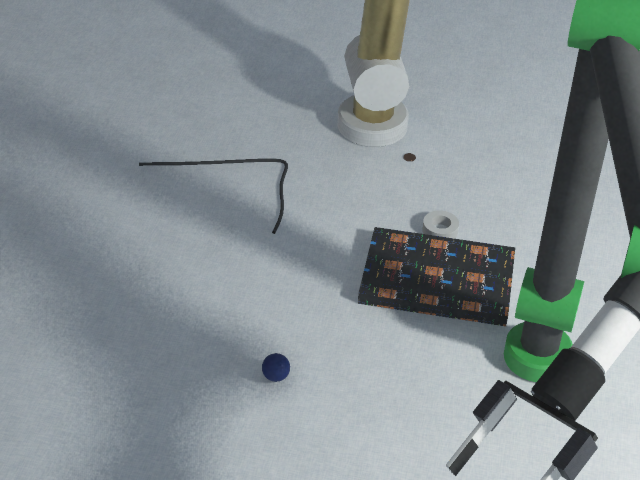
Judge whether the book located at (438, 276) lies more than 4 feet away from the camera. Reply YES or NO. YES
which one closer to camera, the ball located at (275, 367) or the surface at (581, 79)? the surface at (581, 79)
I'm trying to figure out if the surface at (437, 267) or the surface at (331, 91) is closer to the camera. Which? Looks like the surface at (437, 267).
In this picture, how far from the camera is the surface at (485, 296)? Approximately 5.8 feet.
Say which is more distant from the camera: the surface at (349, 103) or the surface at (561, 151). My answer is the surface at (349, 103).
What's the depth to the surface at (604, 272)? Roughly 6.0 feet from the viewpoint.
